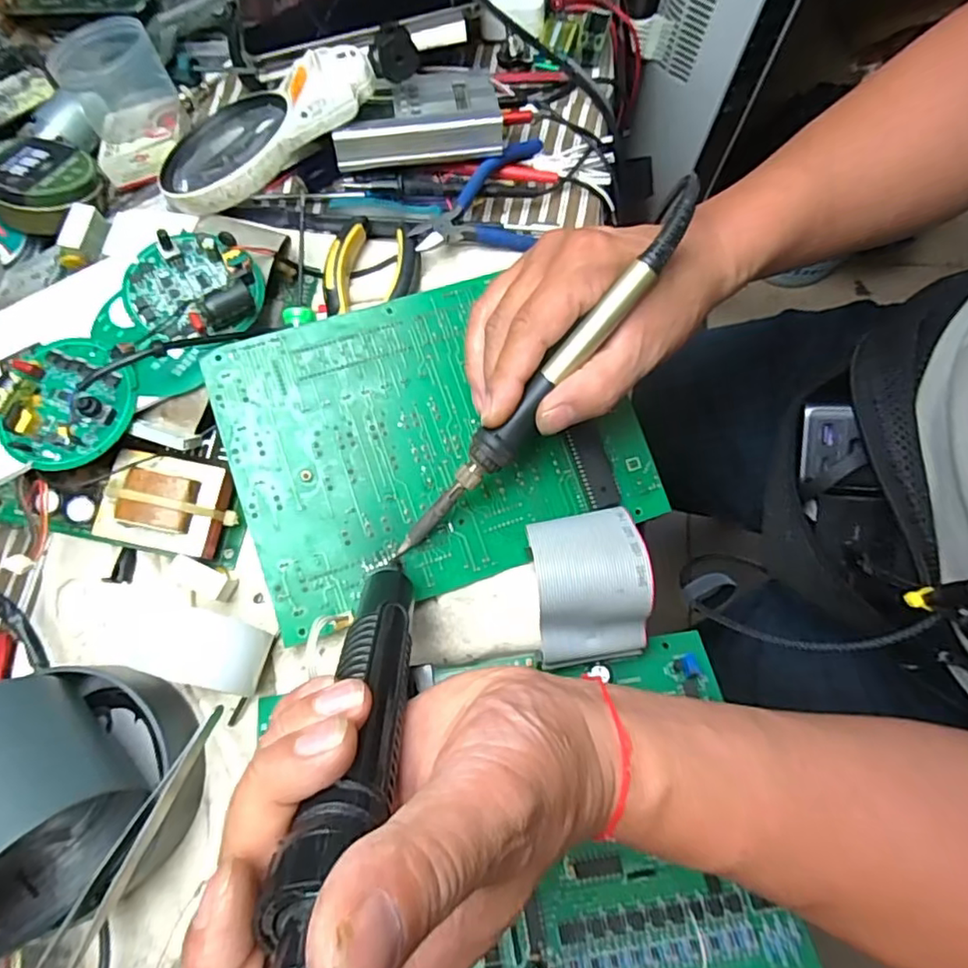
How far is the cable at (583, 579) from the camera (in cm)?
29.3
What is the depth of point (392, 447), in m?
0.30
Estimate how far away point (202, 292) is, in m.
0.32
